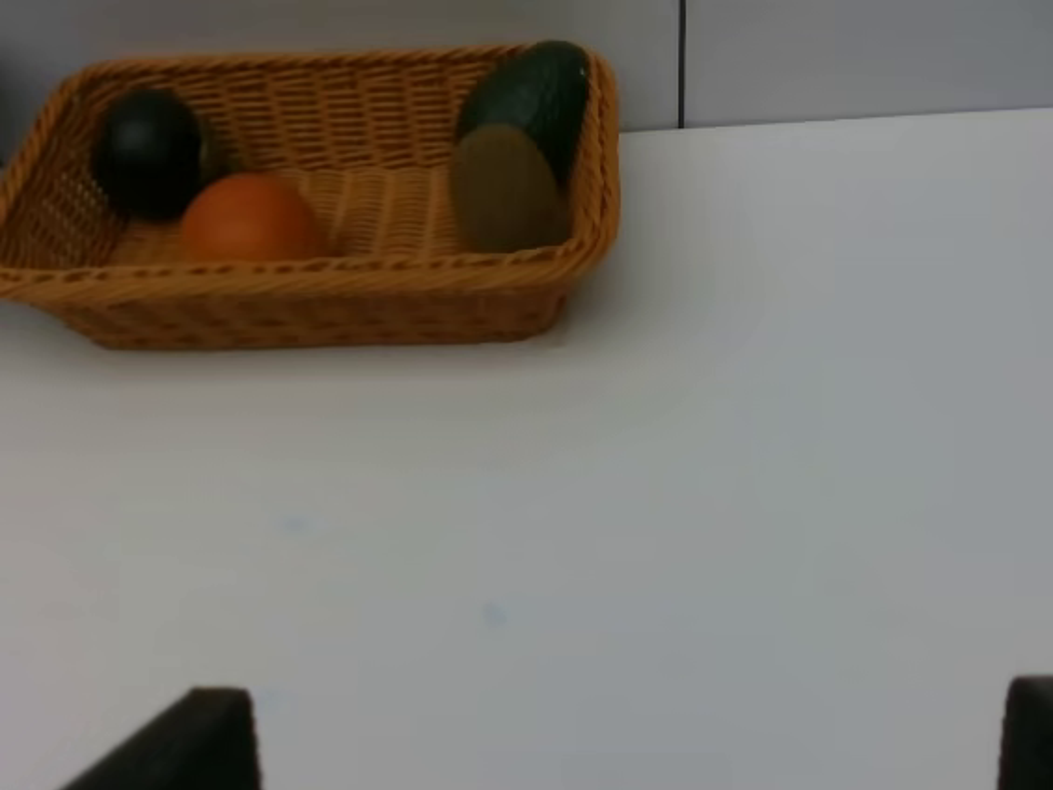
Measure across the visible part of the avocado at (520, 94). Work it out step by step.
Physical size ≈ 5.5 cm
Edges: (482, 78), (582, 120)
Size in the image = √((582 - 482)² + (120 - 78)²) = 108 px
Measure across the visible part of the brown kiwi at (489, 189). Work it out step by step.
Physical size ≈ 5.1 cm
Edges: (451, 195), (554, 180)
Size in the image = √((554 - 451)² + (195 - 180)²) = 104 px
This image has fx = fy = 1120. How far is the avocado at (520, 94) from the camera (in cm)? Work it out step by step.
Depth = focal length · physical size / size in the image = 1120 · 5.5 / 108 = 57.0 cm
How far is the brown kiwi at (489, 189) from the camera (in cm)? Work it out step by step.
Depth = focal length · physical size / size in the image = 1120 · 5.1 / 104 = 54.9 cm
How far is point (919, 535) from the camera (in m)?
0.463
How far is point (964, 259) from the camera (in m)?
0.581
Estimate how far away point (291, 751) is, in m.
0.412
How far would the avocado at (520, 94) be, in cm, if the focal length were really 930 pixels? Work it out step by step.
Depth = focal length · physical size / size in the image = 930 · 5.5 / 108 = 47.4 cm
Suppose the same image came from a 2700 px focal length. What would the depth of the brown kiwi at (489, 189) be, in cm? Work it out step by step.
Depth = focal length · physical size / size in the image = 2700 · 5.1 / 104 = 132.4 cm
